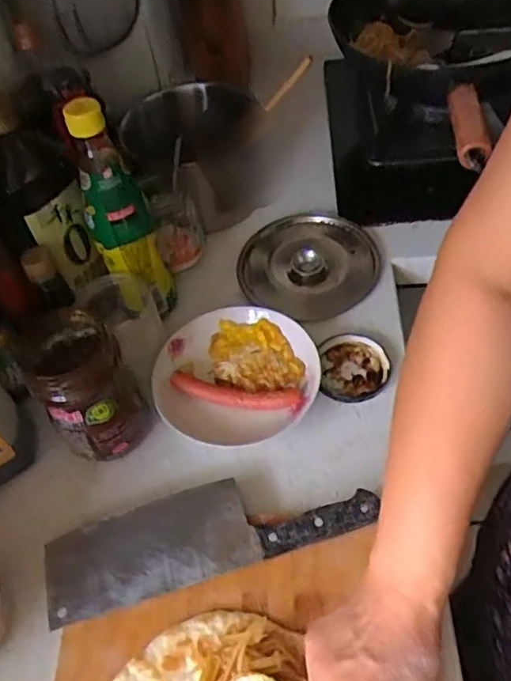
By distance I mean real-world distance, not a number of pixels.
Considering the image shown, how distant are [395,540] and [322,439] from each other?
0.699 feet

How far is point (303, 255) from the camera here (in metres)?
0.738

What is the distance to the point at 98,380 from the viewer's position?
499 mm

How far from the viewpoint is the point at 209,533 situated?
0.511 m

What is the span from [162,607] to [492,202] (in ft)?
1.286

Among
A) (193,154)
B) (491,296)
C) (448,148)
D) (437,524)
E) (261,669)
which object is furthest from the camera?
(193,154)

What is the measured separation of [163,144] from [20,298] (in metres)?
0.438

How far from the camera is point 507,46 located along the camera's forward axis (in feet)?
2.806

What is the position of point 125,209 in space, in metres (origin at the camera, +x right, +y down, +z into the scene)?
(-0.129, -0.130, 0.585)

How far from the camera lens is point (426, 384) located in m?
0.368

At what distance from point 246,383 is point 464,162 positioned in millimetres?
304

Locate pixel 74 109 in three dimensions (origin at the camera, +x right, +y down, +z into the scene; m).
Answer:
(-0.157, -0.200, 0.513)

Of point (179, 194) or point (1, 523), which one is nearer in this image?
point (1, 523)

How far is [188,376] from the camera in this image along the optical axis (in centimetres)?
62.0

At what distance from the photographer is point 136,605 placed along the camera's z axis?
0.481 metres

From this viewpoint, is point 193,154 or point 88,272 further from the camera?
point 193,154

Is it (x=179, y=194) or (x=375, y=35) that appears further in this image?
(x=375, y=35)

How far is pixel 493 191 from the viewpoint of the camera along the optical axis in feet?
1.010

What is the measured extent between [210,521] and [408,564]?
0.197 m

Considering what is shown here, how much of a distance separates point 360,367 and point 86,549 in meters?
0.330

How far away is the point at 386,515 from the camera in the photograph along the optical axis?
1.284ft

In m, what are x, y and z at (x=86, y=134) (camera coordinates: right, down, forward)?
(-0.151, -0.184, 0.528)

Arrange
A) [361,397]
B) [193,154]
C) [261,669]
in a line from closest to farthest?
[261,669], [361,397], [193,154]
